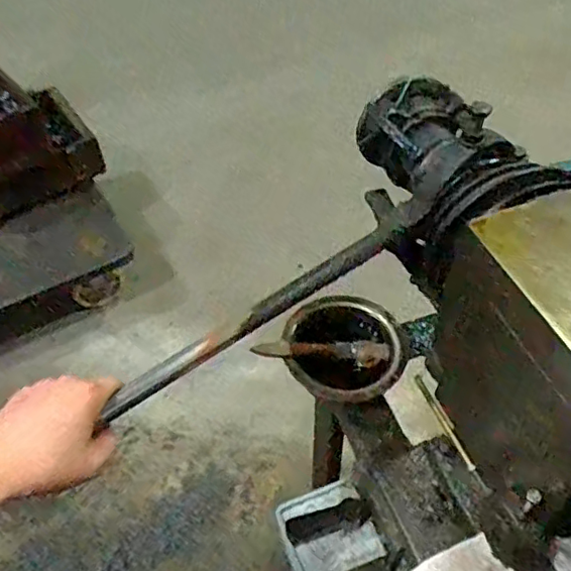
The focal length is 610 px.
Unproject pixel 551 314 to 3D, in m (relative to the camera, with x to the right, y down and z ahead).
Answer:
(0.164, 0.018, 0.374)

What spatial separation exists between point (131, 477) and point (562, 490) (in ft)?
3.67

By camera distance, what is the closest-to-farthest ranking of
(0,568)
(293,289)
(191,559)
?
1. (293,289)
2. (0,568)
3. (191,559)

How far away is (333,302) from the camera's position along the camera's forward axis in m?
0.68

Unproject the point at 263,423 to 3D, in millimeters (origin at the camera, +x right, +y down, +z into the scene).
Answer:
(-51, 325, 1432)

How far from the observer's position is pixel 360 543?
2.079ft

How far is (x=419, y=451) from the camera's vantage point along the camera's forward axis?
25.34 inches

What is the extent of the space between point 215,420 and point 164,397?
13.2 cm

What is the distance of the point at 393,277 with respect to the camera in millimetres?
809

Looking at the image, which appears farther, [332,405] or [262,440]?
[262,440]

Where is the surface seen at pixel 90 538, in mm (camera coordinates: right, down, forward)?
(-407, 527, 1265)

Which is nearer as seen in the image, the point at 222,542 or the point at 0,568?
the point at 0,568

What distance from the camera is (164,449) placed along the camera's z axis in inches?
56.03

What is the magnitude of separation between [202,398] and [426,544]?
35.97 inches

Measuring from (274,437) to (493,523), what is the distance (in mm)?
976

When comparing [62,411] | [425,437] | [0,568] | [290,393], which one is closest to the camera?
[62,411]

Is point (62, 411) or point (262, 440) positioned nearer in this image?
point (62, 411)

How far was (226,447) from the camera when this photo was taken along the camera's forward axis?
142.1 centimetres

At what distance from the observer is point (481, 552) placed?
1.769 feet

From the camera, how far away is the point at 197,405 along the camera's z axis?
1.45 meters

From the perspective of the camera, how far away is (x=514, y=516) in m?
0.46

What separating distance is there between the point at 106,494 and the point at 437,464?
37.59 inches

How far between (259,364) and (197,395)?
167 millimetres
